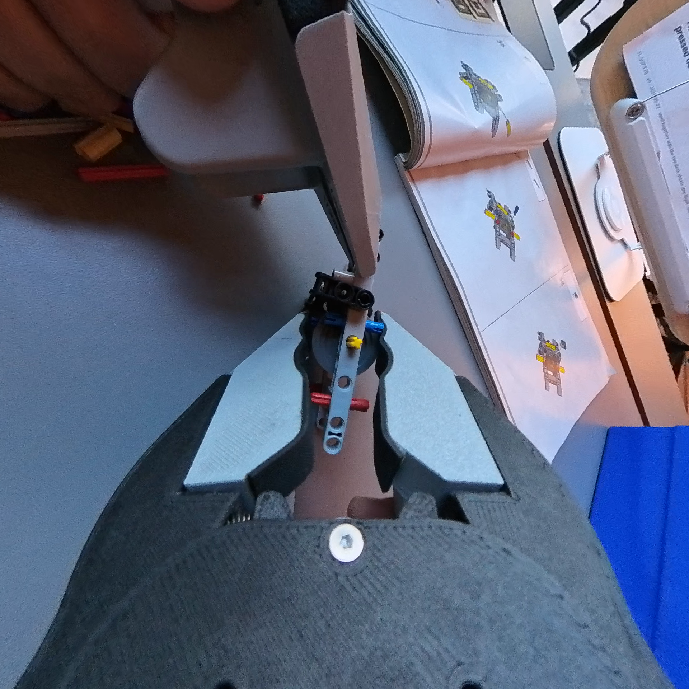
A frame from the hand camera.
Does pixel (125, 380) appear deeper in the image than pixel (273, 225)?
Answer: no
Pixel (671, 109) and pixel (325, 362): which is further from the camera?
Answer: pixel (671, 109)
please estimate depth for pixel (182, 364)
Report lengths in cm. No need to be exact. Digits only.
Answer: 12
